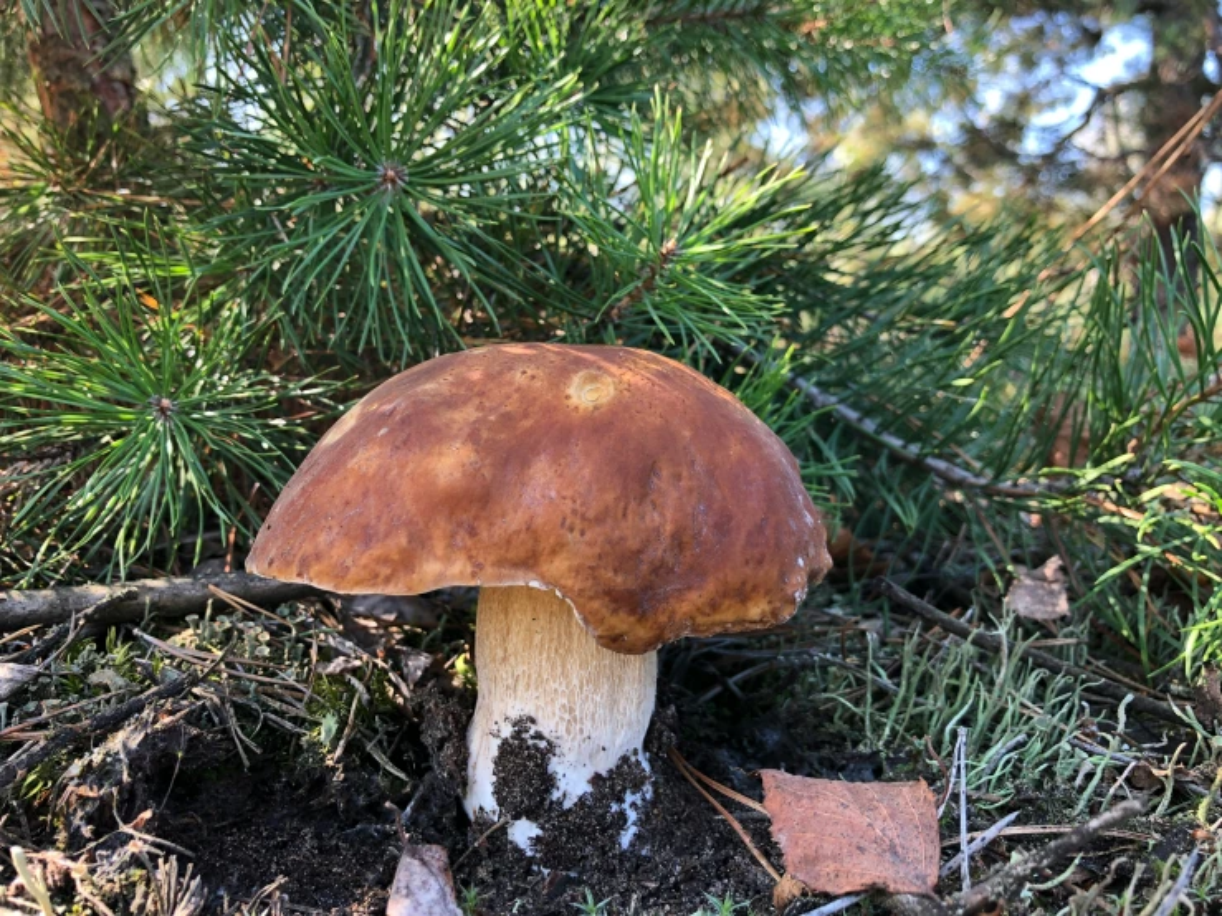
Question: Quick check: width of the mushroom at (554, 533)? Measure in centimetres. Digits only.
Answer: 13.0

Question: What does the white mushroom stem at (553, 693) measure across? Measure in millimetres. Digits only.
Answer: 56

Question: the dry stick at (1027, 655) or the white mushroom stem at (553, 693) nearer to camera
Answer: white mushroom stem

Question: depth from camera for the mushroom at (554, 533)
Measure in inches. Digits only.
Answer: 10.6

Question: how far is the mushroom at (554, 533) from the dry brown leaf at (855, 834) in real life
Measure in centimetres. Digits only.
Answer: 10.5

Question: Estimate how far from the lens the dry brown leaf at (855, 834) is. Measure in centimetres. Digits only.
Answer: 28.8

